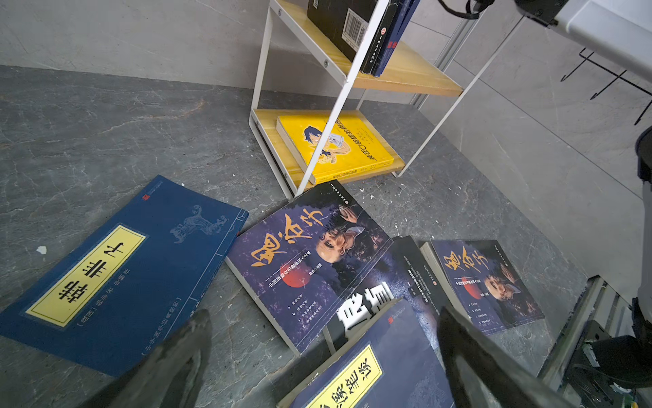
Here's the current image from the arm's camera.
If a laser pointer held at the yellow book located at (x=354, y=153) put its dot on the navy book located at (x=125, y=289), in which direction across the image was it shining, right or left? left
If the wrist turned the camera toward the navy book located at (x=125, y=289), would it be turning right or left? left
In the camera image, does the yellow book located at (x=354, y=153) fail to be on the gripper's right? no
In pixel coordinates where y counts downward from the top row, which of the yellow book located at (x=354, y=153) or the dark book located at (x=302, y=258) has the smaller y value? the yellow book
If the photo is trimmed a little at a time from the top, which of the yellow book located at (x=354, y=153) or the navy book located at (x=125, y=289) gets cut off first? the yellow book
